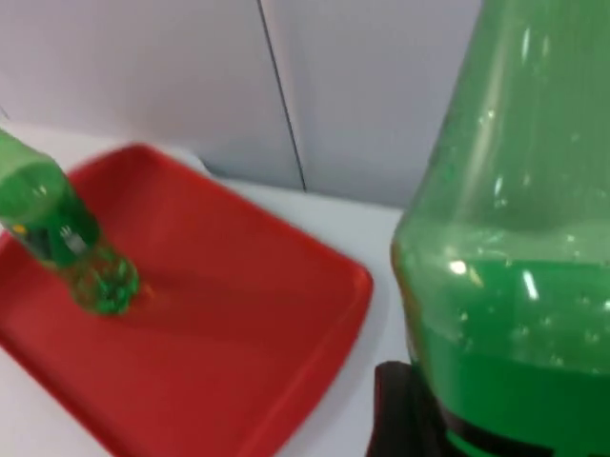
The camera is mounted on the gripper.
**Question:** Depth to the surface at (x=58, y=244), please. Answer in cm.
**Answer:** 46.5 cm, roughly.

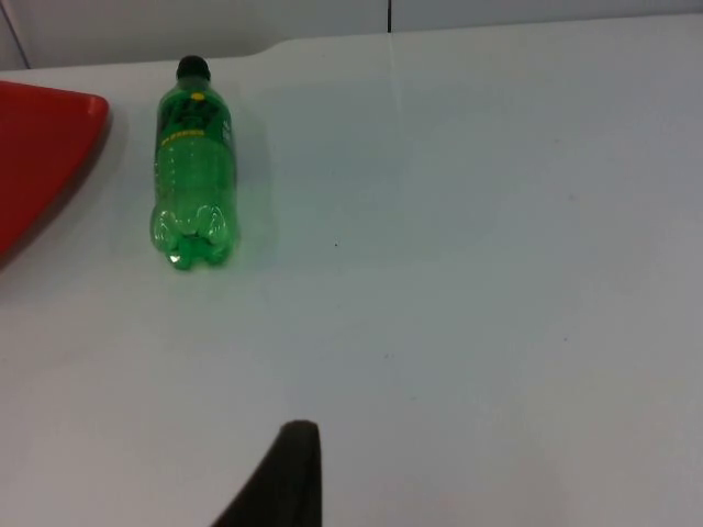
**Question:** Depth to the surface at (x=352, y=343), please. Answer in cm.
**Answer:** 46.6 cm, roughly.

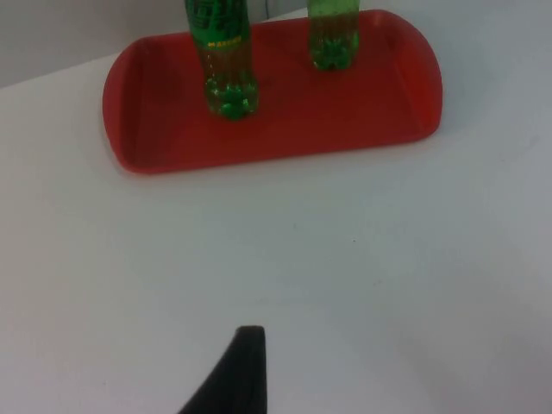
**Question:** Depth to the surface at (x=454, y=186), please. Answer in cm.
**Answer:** 53.1 cm, roughly.

